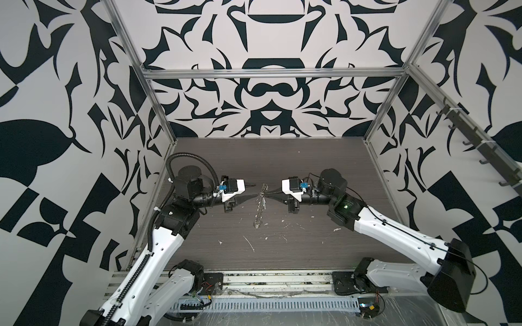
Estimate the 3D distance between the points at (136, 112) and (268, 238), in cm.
81.0
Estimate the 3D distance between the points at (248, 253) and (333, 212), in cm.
44.1
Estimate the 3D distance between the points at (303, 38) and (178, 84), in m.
0.609
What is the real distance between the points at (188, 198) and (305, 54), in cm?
76.7
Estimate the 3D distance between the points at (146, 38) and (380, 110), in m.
1.170
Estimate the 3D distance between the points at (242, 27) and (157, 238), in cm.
79.7
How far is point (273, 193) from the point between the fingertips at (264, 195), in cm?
3.2
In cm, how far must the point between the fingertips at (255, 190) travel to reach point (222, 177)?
11.0
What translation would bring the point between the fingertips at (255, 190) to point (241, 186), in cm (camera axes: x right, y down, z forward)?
-3.3, -2.5, -10.4
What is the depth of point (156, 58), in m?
0.903
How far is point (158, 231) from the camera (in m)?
0.477
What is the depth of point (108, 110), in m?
0.758
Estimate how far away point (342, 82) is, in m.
1.010
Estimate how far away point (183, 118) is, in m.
1.162
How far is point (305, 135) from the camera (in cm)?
126.8
